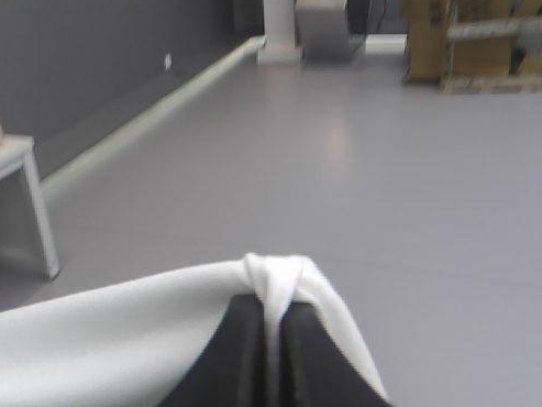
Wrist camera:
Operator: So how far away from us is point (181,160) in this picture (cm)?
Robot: 356.8 cm.
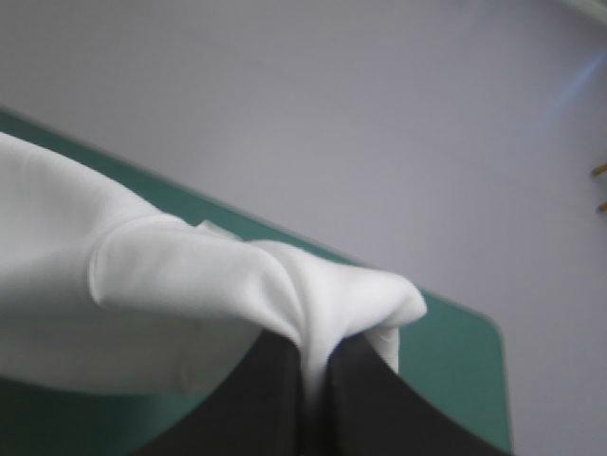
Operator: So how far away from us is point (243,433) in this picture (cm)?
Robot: 6.4 cm.
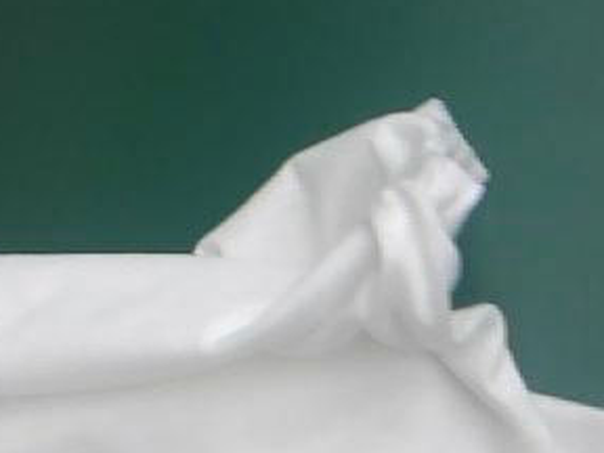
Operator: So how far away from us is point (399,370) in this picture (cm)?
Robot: 25.2 cm.
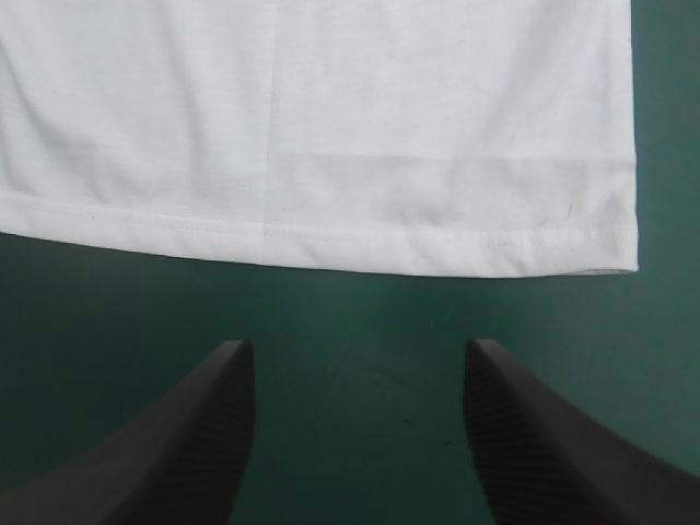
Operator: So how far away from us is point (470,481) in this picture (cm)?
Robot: 24.3 cm.
